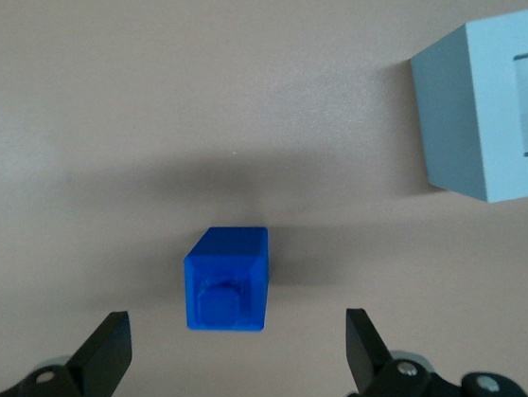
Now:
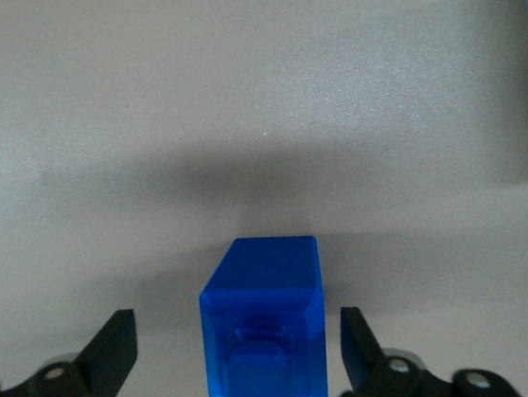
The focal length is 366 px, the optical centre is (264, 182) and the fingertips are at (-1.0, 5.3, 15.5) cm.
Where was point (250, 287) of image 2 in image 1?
[218, 254]
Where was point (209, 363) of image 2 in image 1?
[190, 302]
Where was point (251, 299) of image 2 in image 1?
[218, 261]
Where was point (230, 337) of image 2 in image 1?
[202, 284]
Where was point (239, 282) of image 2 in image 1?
[211, 252]
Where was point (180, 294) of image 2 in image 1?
[167, 266]
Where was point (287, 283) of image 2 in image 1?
[242, 253]
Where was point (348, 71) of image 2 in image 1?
[294, 112]
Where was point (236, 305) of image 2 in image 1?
[208, 264]
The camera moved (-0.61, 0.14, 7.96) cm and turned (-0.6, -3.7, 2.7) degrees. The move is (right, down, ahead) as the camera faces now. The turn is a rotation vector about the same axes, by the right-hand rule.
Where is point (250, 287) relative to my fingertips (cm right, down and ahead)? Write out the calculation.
Same point in image 1: (218, 254)
Lens distortion: small
Corrected for the turn = (218, 254) rotated by (0.6, 3.7, -2.7) degrees = (245, 251)
Disparity in y = 251 − 287 = -36 px
Pixels from centre = 251 − 182 = 69 px
Depth = (focal length × move down − pixels from centre × move ahead) / disparity = (366 × 0.14 − 69 × 7.96) / (-36) = (51.24 − 549.24) / (-36) = -498 / (-36) = 13.8 cm
Right of the camera = (x − centre x) × depth / focal length = (250 − 264) × 13.8 / 366 = -0.5 cm
Down from the camera = (y − centre y) × depth / focal length = (287 − 182) × 13.8 / 366 = 4.0 cm
Offset = (right, down, depth) − fingertips = (-0.5, 4.0, 13.8) − (-1.0, 5.3, 15.5) = (0.5, -1.3, -1.7) cm
Between the fingers? maybe
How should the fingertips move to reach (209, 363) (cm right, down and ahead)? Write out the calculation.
Same point in image 1: (190, 302)
Lens distortion: small
Corrected for the turn = (190, 302) rotated by (0.6, 3.7, -2.7) degrees = (220, 299)
Disparity in y = 299 − 363 = -64 px
Pixels from centre = 299 − 182 = 117 px
Depth = (focal length × move down − pixels from centre × move ahead) / disparity = (366 × 0.14 − 117 × 7.96) / (-64) = (51.24 − 931.32) / (-64) = -880.08 / (-64) = 13.8 cm
Right of the camera = (x − centre x) × depth / focal length = (209 − 264) × 13.8 / 366 = -2.1 cm
Down from the camera = (y − centre y) × depth / focal length = (363 − 182) × 13.8 / 366 = 6.8 cm
Offset = (right, down, depth) − fingertips = (-2.1, 6.8, 13.8) − (-1.0, 5.3, 15.5) = (-1.1, 1.5, -1.7) cm
Between the fingers? maybe
